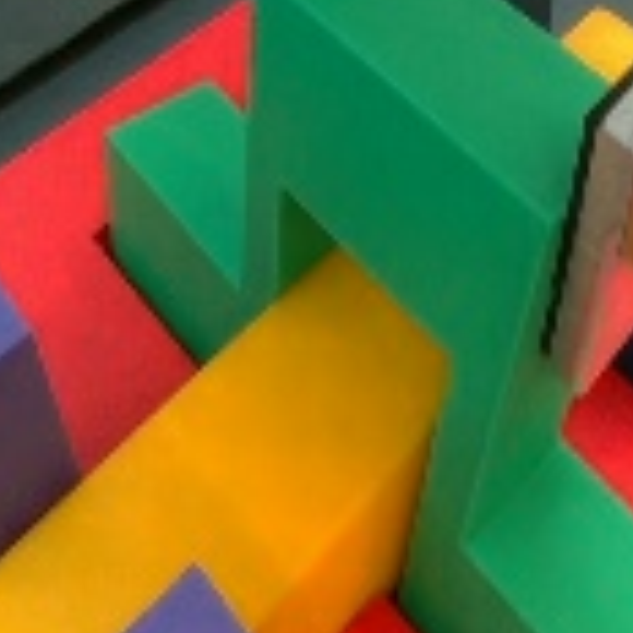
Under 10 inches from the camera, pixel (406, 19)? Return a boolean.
True
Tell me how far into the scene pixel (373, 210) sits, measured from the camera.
5.4 inches
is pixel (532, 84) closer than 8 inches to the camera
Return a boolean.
True
